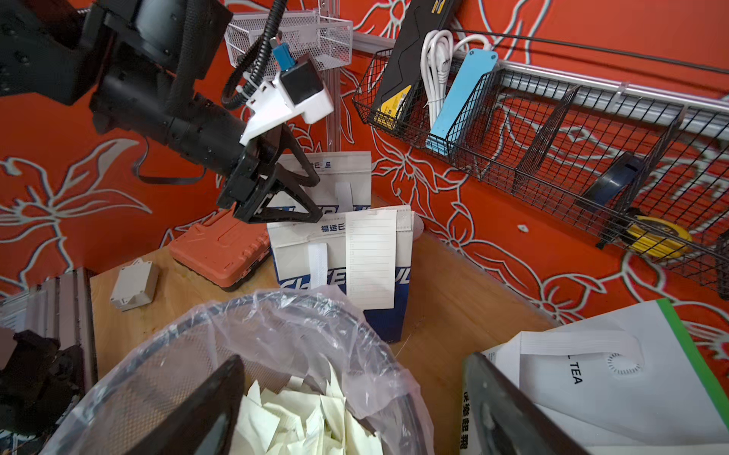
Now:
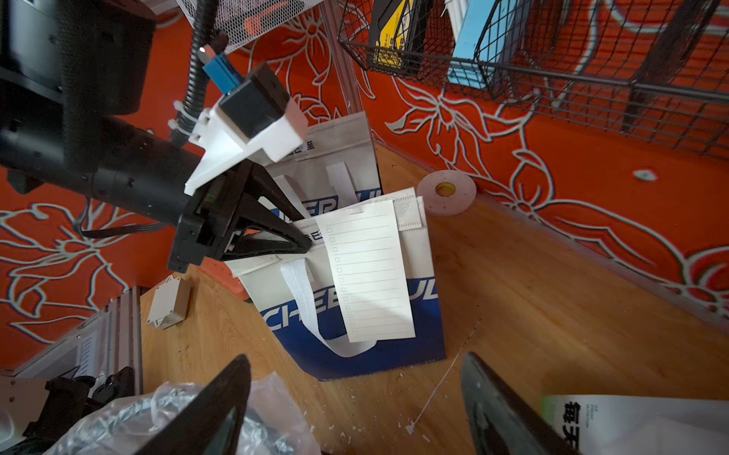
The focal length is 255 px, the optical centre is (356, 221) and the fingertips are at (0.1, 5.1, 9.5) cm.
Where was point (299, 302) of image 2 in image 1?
[312, 276]
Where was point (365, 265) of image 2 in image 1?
[370, 251]
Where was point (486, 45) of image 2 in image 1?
[452, 133]
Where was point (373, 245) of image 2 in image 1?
[378, 238]
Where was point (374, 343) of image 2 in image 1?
[362, 313]
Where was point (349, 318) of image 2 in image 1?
[350, 290]
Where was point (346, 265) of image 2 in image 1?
[357, 250]
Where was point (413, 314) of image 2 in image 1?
[395, 292]
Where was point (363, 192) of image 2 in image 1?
[357, 206]
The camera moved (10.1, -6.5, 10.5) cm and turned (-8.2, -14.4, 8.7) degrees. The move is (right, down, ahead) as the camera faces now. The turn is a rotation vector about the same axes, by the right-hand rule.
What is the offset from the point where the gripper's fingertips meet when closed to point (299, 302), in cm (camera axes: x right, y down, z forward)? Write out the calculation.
Match in image 1: (312, 276)
Lens distortion: small
Corrected for the turn = (312, 276) rotated by (8.2, 14.4, -8.7) degrees = (382, 239)
Disparity in x = 382 − 299 = 83 px
Pixels from centre = 382 − 356 = 26 px
Depth = (focal length × move right − pixels from centre × move ahead) / disparity = (255 × 10.1 − 26 × 10.5) / 83 = (2575.5 − 273) / 83 = 2302.5 / 83 = 27.7 cm
Right of the camera ≈ -6.3 cm
Down from the camera ≈ 8.2 cm
From the fingertips = (right, down, depth) − fingertips = (-6.3, 8.2, 27.7) − (0.1, 5.1, 9.5) = (-6.4, 3.1, 18.2) cm
Between the fingers? no
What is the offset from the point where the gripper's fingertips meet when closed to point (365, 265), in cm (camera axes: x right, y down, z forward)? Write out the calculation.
Match in image 1: (370, 251)
Lens distortion: small
Corrected for the turn = (370, 251) rotated by (8.2, 14.4, -8.7) degrees = (438, 207)
Disparity in x = 438 − 365 = 73 px
Pixels from centre = 438 − 356 = 82 px
Depth = (focal length × move right − pixels from centre × move ahead) / disparity = (255 × 10.1 − 82 × 10.5) / 73 = (2575.5 − 861) / 73 = 1714.5 / 73 = 23.5 cm
Right of the camera ≈ 0.8 cm
Down from the camera ≈ 3.7 cm
From the fingertips = (right, down, depth) − fingertips = (0.8, 3.7, 23.5) − (0.1, 5.1, 9.5) = (0.7, -1.4, 14.0) cm
Between the fingers? no
